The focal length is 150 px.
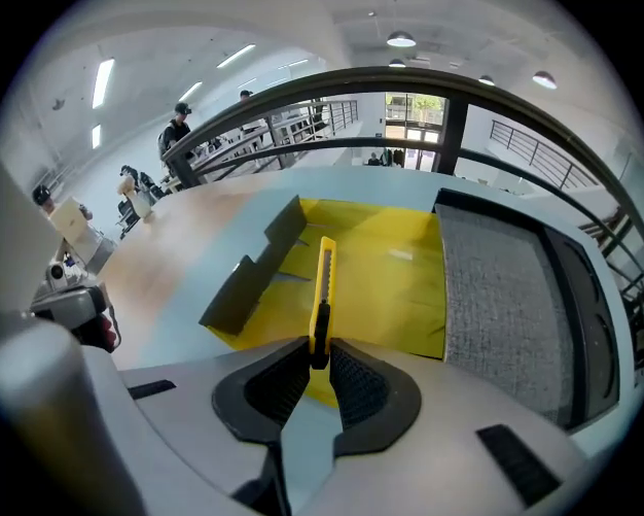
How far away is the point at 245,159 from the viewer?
0.686m

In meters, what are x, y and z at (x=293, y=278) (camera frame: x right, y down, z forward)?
(-0.036, 0.026, 0.196)

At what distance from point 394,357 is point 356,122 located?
799.0cm

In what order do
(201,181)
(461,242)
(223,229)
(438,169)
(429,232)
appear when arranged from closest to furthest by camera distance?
(461,242) < (429,232) < (223,229) < (438,169) < (201,181)

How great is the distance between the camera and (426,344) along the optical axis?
0.396ft

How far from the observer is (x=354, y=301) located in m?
0.163

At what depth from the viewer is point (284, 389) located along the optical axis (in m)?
0.073

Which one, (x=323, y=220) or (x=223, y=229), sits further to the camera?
(x=223, y=229)

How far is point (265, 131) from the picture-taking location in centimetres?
167.3

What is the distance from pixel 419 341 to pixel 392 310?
4.0cm

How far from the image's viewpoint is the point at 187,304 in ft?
0.694

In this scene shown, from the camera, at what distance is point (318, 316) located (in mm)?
102

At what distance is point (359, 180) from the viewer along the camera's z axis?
1.072ft

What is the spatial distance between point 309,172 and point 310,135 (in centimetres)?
328.5

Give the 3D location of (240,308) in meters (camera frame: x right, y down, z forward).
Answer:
(-0.094, 0.058, 0.161)

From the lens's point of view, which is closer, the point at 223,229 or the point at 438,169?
the point at 223,229

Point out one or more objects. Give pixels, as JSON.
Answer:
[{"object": "slim yellow utility knife", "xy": [321, 294]}]
